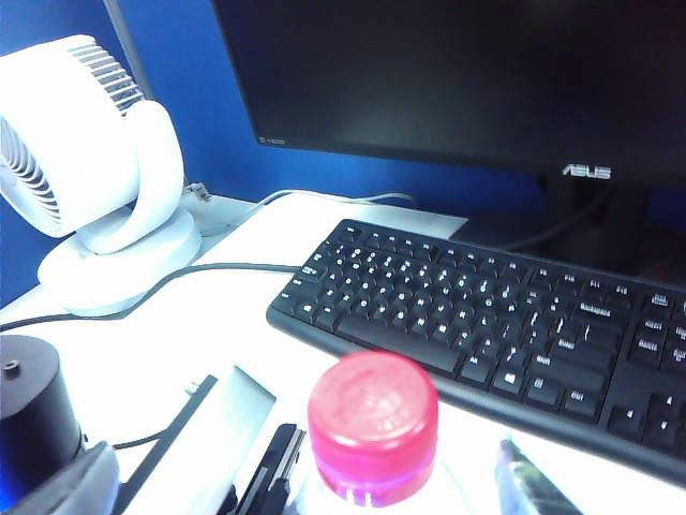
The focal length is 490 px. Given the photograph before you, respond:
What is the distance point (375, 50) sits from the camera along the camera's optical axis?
0.360 metres

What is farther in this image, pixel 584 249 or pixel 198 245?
pixel 198 245

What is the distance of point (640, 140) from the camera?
0.992ft

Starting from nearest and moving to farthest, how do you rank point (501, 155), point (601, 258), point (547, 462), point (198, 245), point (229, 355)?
point (547, 462) < point (501, 155) < point (601, 258) < point (229, 355) < point (198, 245)

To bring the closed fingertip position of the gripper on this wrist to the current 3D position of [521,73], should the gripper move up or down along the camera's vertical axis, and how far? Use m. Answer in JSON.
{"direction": "up", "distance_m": 0.154}

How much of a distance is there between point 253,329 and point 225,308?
5.1 cm

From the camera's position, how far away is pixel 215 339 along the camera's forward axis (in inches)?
18.35

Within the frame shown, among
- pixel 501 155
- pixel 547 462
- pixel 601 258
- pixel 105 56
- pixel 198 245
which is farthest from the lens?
pixel 198 245

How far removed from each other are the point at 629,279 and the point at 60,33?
0.754 m

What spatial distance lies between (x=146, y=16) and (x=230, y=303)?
45.9cm

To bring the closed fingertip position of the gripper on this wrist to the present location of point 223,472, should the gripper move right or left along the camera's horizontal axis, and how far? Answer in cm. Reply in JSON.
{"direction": "left", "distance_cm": 3.3}

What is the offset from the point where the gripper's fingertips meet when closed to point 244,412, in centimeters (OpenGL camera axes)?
(-2.9, -2.0, -8.2)

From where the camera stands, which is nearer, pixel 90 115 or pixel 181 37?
pixel 90 115

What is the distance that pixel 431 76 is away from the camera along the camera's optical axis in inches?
13.78

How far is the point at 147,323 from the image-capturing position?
50.3cm

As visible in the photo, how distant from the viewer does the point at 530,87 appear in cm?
31.8

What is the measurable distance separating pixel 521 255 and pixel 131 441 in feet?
1.174

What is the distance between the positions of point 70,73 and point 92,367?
1.006 ft

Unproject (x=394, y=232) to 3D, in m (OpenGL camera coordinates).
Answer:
(0.047, 0.024, -0.496)

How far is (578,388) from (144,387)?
351mm

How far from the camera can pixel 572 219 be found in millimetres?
398

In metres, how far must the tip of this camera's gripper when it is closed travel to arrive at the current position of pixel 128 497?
0.087

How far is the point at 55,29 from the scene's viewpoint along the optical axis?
0.665 meters

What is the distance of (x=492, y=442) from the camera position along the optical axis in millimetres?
335

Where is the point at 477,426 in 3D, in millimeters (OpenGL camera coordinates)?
(91, -121, -347)

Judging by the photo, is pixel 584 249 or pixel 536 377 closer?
pixel 536 377

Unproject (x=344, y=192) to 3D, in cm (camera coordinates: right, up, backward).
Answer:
(-0.7, 8.8, -67.2)
